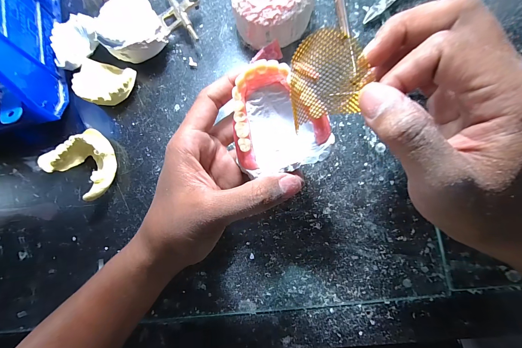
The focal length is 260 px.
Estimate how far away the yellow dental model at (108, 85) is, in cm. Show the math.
Endpoints: (72, 75), (132, 89)
Actual size ~ 6.3 cm
Size in the image = sqrt((132 - 72)**2 + (89 - 75)**2) = 62 px
Depth = focal length * actual size / size in the image = 260 * 6.3 / 62 = 26.4 cm
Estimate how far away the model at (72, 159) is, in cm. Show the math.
Endpoints: (47, 152), (103, 194)
Actual size ~ 7.0 cm
Size in the image = sqrt((103 - 47)**2 + (194 - 152)**2) = 70 px
Depth = focal length * actual size / size in the image = 260 * 7.0 / 70 = 26.0 cm
